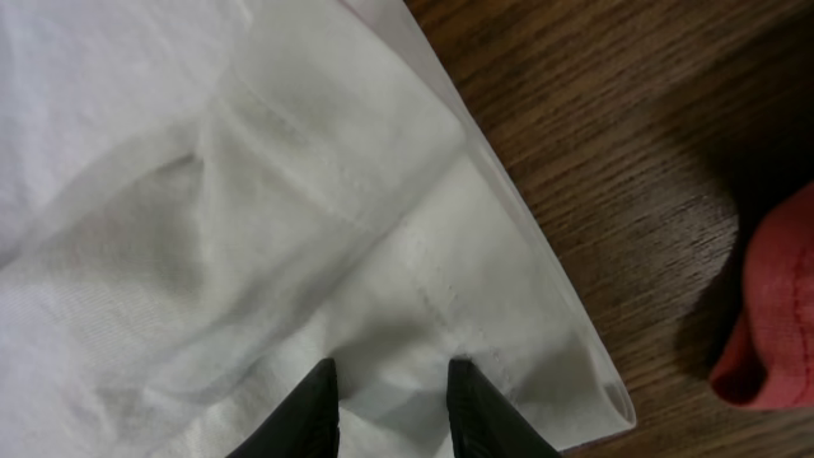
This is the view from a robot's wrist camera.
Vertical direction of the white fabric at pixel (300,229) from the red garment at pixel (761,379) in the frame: up
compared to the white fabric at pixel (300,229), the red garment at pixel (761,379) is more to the right in this shot.
